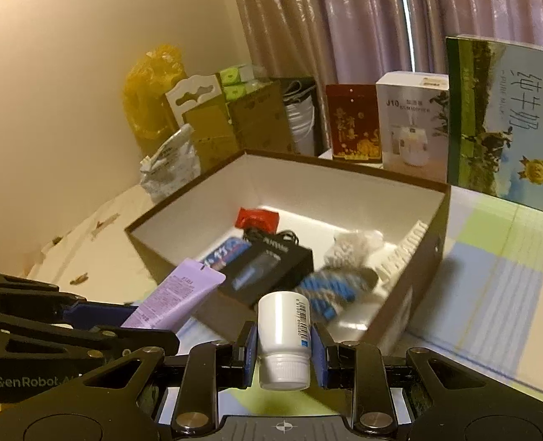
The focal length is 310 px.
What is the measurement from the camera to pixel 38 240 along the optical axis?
4.181 ft

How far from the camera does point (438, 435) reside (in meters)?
0.043

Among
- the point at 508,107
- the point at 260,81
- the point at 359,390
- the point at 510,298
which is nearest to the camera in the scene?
the point at 359,390

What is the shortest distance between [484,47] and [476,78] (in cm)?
5.5

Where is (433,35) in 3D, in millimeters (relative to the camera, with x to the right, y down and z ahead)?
(664, -809, 1033)

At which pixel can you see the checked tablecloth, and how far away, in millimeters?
(527, 282), 298 millimeters

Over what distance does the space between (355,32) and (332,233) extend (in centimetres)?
129.6

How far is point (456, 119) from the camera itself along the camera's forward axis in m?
0.430

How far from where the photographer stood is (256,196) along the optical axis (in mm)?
565

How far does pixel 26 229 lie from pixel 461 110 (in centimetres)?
173.4

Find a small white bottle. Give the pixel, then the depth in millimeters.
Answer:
(284,333), 125 millimeters

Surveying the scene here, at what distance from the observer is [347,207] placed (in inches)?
17.19

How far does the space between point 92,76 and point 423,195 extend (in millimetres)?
1582

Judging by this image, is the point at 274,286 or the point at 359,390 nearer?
the point at 359,390

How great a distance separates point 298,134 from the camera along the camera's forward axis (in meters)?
1.555

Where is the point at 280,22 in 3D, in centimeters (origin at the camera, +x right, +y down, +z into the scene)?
(3.6, -115.4, 155.4)

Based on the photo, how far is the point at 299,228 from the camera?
49.7 cm

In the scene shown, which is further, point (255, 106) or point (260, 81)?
point (260, 81)

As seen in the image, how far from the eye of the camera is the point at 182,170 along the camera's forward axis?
1.186 m

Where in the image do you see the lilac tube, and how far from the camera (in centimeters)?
(177,294), 18.0 centimeters
